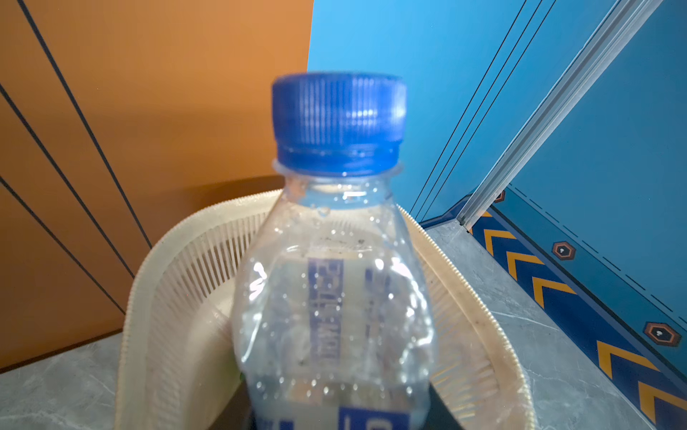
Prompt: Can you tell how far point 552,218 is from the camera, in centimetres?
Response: approximately 59.4cm

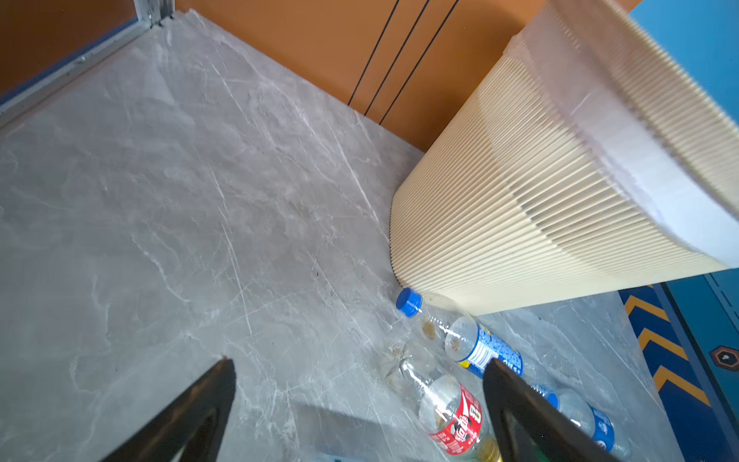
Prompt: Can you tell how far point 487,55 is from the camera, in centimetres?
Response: approximately 41.2cm

